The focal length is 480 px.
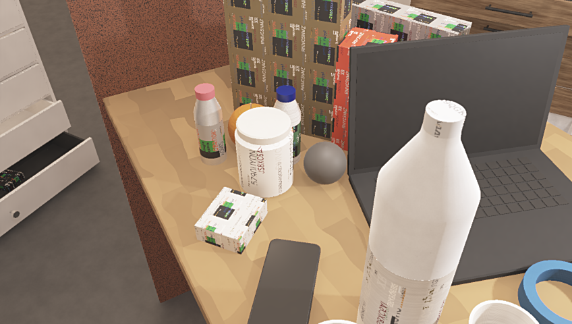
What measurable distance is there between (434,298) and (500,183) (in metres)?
0.357

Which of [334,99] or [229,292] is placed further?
[334,99]

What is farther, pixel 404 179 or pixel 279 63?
pixel 279 63

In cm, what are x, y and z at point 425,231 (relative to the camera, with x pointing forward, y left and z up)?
(39.8, -11.5, -5.7)

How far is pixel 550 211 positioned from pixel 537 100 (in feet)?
0.601

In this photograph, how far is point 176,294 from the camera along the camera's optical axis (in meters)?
1.438

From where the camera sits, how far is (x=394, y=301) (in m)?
0.468

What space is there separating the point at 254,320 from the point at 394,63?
0.400 m

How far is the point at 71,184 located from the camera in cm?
183.1

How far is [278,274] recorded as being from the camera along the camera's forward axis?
0.625m

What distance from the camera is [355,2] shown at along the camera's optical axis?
0.818 m

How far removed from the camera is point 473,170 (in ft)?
2.527

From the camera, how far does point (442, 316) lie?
0.584 m

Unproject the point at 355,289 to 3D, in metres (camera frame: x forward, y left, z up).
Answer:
(0.615, -0.088, -0.164)

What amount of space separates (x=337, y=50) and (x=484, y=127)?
0.886ft

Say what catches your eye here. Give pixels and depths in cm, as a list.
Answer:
- ball (324, 163): 72.2 cm
- jar (264, 151): 68.1 cm
- bottle (209, 125): 75.6 cm
- laptop (492, 136): 78.2 cm

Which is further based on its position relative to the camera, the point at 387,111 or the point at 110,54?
the point at 110,54

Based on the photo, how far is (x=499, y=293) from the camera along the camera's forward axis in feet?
1.994
